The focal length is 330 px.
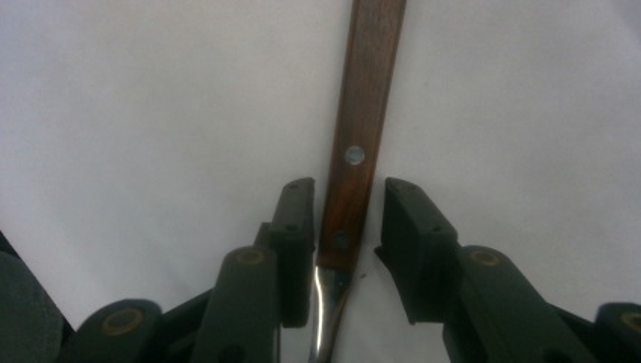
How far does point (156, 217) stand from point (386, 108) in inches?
3.53

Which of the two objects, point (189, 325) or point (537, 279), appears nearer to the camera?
point (189, 325)

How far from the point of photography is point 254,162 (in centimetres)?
11.5

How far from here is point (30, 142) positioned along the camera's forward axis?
0.12 m

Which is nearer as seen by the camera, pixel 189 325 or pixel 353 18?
pixel 189 325

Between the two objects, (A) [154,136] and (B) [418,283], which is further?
(A) [154,136]

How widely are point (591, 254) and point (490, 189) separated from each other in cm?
4.1

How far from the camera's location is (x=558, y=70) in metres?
0.11

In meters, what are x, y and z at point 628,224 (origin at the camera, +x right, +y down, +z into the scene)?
(0.104, 0.014, 0.109)

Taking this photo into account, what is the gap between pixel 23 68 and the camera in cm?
11.7

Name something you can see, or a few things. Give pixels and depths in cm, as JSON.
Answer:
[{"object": "handle", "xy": [366, 91], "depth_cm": 9.5}]

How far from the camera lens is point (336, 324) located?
0.12m

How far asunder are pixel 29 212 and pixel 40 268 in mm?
21

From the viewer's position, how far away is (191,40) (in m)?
0.11

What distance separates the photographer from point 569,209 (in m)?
0.11

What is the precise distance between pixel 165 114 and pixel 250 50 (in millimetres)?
37

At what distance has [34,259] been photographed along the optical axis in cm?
12.2

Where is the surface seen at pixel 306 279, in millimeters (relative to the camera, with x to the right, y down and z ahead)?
(-3, 22, 76)
